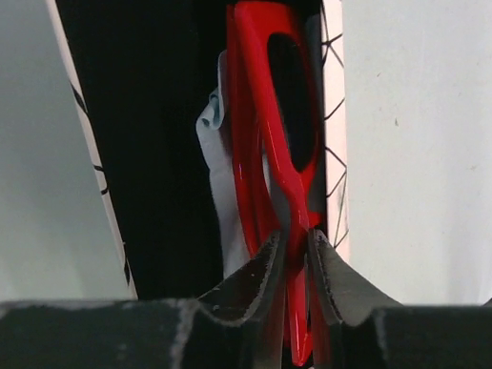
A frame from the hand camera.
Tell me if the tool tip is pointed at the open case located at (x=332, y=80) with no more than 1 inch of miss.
no
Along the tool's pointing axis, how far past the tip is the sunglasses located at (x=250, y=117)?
0.7 inches
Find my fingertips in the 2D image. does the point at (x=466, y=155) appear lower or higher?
higher
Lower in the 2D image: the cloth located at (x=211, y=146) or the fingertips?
the fingertips
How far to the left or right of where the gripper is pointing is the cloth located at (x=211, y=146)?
1.2 inches to the left
